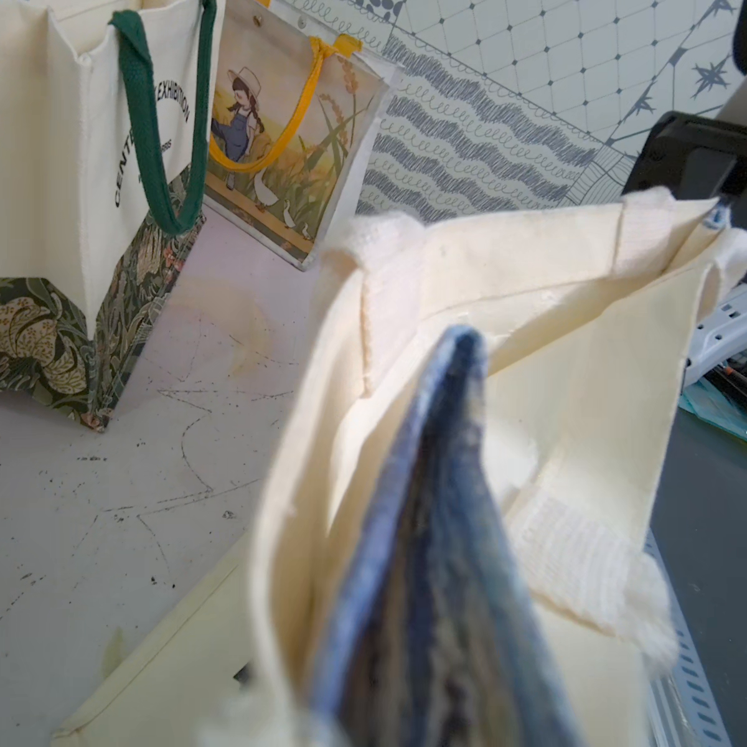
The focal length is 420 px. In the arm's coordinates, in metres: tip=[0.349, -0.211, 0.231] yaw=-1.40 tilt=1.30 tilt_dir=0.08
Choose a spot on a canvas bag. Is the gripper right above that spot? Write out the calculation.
Canvas bag: pixel (584, 289)
Spot straight below the gripper: (197, 741)
Gap right in the image ≈ 0.096 m
Gap up in the image ≈ 0.105 m
Image right, in the arm's axes = (cos(yaw), sin(yaw)) = (cos(-1.40), sin(-1.40)) = (0.170, -0.985)
Image up, in the arm's axes = (-sin(yaw), cos(yaw)) = (0.985, 0.170)
Move = gap right · image right + gap up · image up = 0.096 · (0.170, -0.985) + 0.105 · (0.985, 0.170) = (0.120, -0.077) m
Goal = tip + move = (0.349, -0.211) + (0.120, -0.077) = (0.469, -0.288) m
Distance to move = √(0.120² + (-0.077)²) = 0.143 m
Lined up (within 0.02 m)? 0.143 ≥ 0.02, so no
